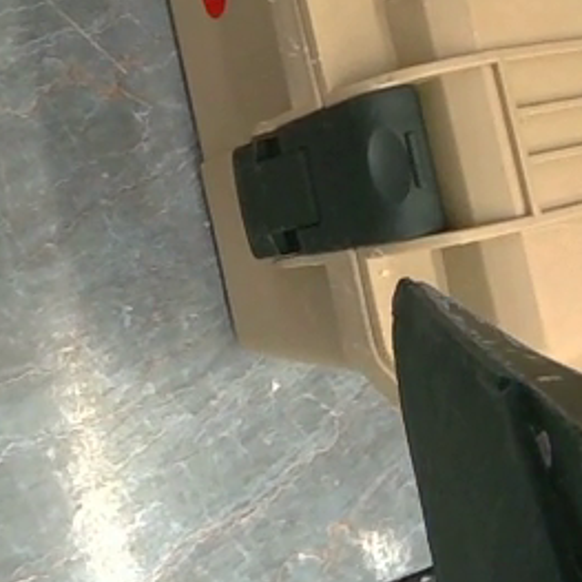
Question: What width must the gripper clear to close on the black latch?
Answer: ~2.0 in.

